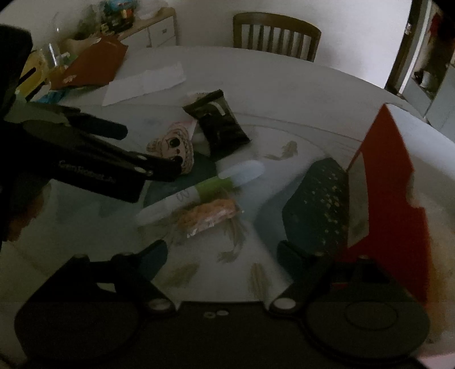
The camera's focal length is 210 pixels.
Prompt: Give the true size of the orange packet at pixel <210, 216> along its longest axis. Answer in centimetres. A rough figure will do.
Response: Roughly 6 centimetres.

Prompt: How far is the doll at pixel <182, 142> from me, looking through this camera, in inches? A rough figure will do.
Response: Roughly 8 inches.

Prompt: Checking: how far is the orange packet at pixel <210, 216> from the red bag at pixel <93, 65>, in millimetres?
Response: Roughly 491 millimetres.

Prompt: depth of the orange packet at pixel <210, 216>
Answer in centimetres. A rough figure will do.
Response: Roughly 19 centimetres.

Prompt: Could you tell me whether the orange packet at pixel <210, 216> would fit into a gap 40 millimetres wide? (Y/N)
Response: Y.

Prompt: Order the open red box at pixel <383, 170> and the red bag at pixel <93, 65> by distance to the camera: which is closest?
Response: The open red box.

